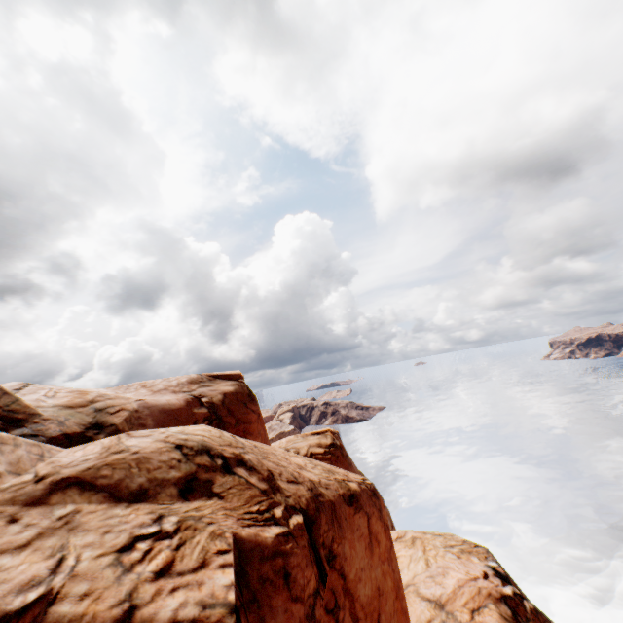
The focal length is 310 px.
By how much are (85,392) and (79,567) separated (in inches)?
423

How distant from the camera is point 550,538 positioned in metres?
39.8

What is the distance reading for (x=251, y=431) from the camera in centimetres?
1817

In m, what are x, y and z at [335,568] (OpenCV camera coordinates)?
(0.74, 7.99, 9.66)

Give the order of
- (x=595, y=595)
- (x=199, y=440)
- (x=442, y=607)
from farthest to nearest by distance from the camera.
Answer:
1. (x=595, y=595)
2. (x=442, y=607)
3. (x=199, y=440)

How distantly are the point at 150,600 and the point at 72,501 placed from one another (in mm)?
3263

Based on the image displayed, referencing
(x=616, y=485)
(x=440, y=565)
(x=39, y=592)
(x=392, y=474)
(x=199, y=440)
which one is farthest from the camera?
(x=392, y=474)

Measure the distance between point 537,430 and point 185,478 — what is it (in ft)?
312

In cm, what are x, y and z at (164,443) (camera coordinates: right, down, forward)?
(-449, 404, 955)

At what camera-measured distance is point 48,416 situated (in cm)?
1077

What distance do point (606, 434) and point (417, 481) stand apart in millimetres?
43222

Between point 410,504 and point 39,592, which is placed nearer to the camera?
point 39,592

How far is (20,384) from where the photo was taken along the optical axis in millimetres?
13891

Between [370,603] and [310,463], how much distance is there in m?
5.15

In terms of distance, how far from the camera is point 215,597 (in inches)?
214

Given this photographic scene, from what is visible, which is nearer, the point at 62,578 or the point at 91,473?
the point at 62,578

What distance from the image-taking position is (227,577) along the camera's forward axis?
19.3 feet

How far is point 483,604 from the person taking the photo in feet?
46.7

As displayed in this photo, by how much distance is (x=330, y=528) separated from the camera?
1041 cm

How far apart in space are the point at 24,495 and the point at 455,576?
18.7m

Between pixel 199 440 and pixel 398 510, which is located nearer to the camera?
pixel 199 440

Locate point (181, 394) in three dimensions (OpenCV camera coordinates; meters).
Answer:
(-7.13, 4.57, 17.09)

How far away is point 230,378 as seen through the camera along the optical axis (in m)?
21.3
